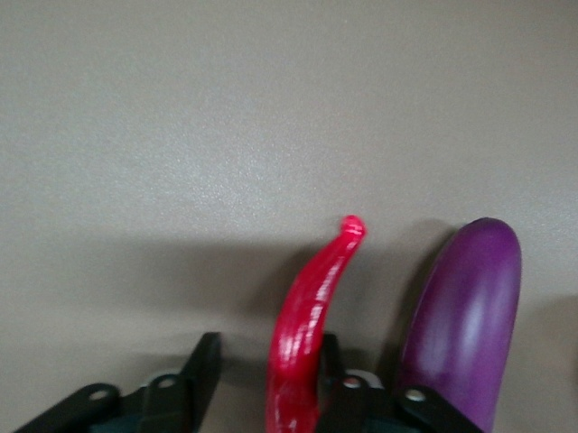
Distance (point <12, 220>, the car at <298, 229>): not visible
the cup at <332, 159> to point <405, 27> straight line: not in frame
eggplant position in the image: <470, 306>
